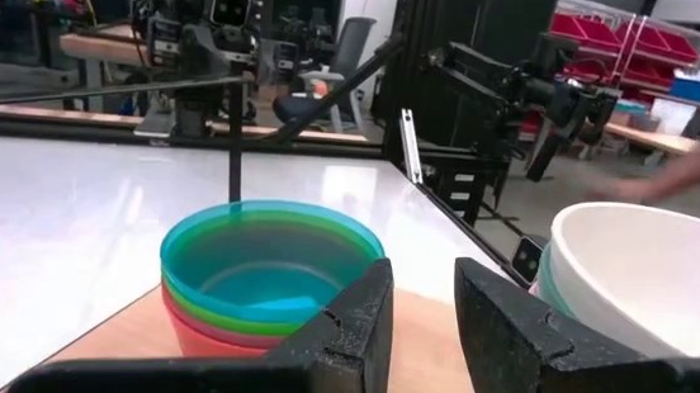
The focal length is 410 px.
**Is the gripper going to be short of the blue bowl at column 264, row 256 even after moving 270 mm in the direction it points?**
no

**How far must the jaws travel forward to reach the level of the red bowl at column 256, row 341? I need it in millimetres.**
39 mm

**If the end effector should aim straight at the red bowl at column 256, row 341, what in-plane move is needed? I need it in millimetres.**
left: 62 mm / down: 52 mm

